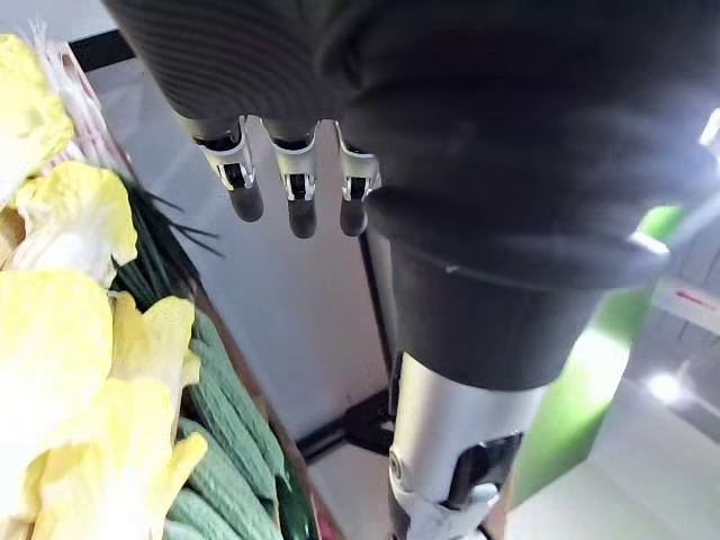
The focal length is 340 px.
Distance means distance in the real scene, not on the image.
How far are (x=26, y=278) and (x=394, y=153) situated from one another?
261mm

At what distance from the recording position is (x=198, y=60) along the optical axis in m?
0.07

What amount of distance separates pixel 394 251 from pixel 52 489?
0.29 meters

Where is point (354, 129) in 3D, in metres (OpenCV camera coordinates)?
(-0.003, -0.028, 0.063)

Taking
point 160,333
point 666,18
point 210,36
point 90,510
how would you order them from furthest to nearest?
point 160,333 > point 90,510 > point 210,36 > point 666,18

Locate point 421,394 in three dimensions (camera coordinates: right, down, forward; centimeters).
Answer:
(1.1, 2.4, 7.2)

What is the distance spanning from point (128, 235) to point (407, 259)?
40.9 cm

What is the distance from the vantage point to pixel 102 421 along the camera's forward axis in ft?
0.81

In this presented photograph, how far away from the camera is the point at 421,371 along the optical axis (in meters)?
0.07

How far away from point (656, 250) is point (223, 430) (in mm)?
523

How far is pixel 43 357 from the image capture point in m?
0.20

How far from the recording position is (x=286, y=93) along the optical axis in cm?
7.1

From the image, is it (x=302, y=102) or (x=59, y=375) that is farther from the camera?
(x=59, y=375)

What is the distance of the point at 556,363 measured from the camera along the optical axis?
0.06 m

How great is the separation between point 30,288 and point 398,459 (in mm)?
247

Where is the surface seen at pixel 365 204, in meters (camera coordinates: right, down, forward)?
(-0.001, -0.015, 0.067)

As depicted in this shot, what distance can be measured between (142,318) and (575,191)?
421mm

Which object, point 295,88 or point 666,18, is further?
point 295,88

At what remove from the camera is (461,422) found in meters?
0.07

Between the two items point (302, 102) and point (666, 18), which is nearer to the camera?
point (666, 18)

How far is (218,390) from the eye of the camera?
1.574 ft

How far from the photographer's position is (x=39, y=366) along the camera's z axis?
0.20 m

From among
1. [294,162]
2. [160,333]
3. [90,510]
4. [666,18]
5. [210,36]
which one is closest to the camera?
[666,18]
